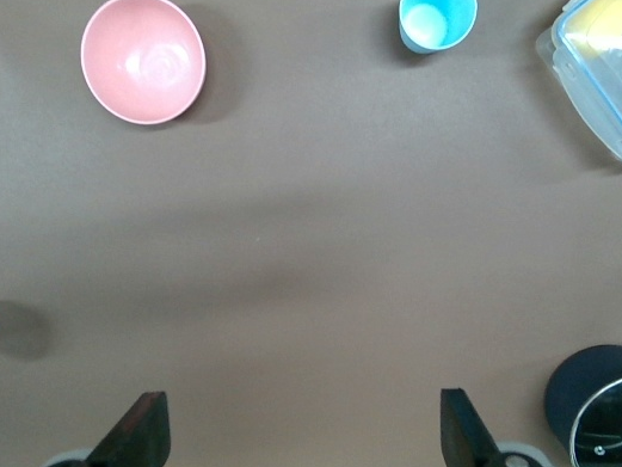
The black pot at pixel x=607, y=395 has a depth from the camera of 0.542 m.
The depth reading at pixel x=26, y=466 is 0.679 m.
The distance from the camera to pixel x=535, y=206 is 0.553 m.
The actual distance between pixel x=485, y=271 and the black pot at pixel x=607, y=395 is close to 0.208 m.
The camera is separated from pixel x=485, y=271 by 0.573 m.
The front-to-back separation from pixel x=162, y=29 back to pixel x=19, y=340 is 0.114 m.
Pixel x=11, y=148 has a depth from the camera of 0.589 m.
